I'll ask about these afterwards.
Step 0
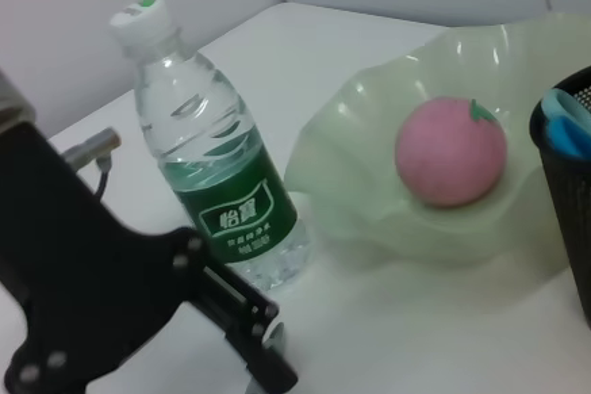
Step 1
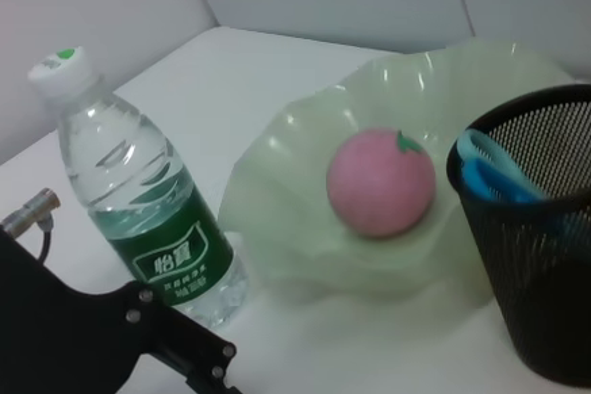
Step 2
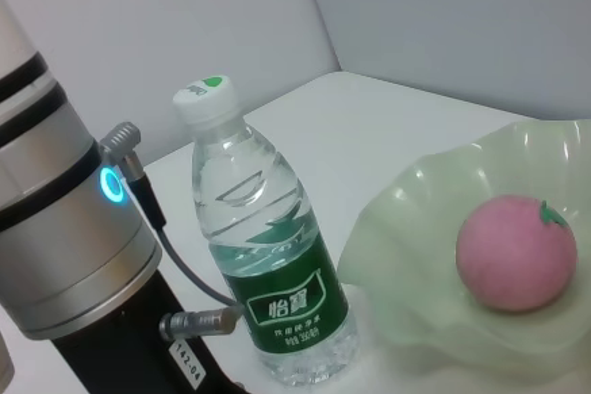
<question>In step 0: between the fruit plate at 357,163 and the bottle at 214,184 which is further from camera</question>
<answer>The fruit plate</answer>
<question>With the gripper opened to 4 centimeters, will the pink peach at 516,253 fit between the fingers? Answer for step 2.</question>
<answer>No</answer>
